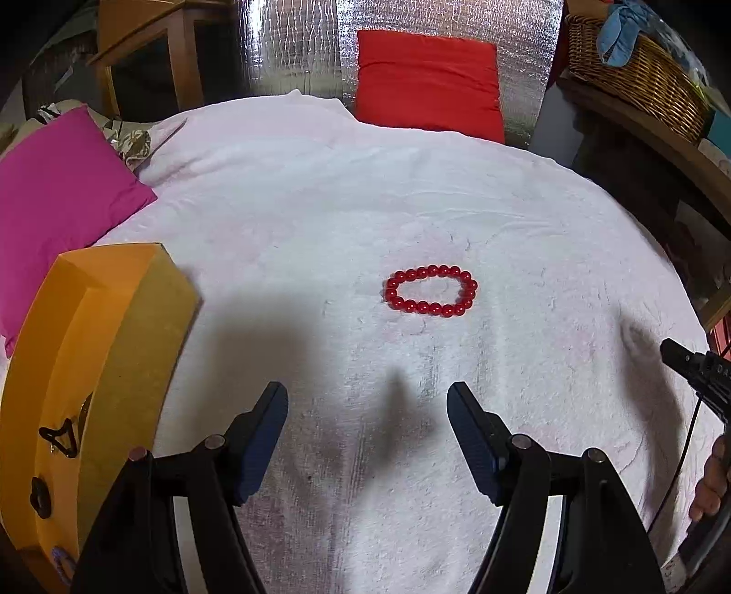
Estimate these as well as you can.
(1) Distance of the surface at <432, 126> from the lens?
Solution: 552 millimeters
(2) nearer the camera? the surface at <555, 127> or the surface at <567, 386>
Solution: The surface at <567, 386>
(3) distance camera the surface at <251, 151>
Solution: 395 millimeters
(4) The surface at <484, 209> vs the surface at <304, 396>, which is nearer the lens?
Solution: The surface at <304, 396>
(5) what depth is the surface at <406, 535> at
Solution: 114 millimeters
